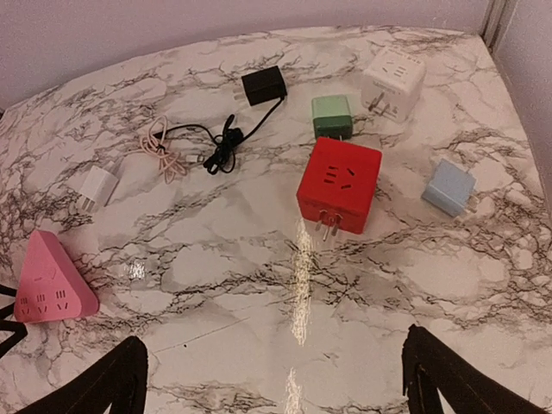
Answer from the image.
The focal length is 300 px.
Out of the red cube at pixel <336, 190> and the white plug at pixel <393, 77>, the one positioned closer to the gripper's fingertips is the red cube.
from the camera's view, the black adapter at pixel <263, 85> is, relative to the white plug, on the left.
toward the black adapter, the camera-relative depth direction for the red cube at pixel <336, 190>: farther
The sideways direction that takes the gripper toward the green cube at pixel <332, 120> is right.
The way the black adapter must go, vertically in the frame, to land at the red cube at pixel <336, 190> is down.
